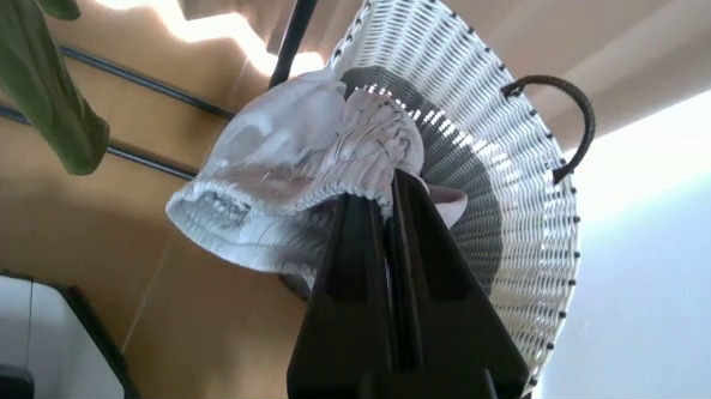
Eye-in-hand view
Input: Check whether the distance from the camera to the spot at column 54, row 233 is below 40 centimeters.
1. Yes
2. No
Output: 2. No
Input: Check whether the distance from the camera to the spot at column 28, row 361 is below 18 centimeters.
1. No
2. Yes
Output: 1. No
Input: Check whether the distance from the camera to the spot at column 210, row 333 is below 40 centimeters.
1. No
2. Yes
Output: 1. No
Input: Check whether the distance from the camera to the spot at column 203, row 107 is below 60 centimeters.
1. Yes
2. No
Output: 2. No
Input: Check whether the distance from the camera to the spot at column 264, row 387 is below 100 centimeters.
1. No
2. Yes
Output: 2. Yes
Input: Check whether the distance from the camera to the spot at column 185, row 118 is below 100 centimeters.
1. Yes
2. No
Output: 1. Yes
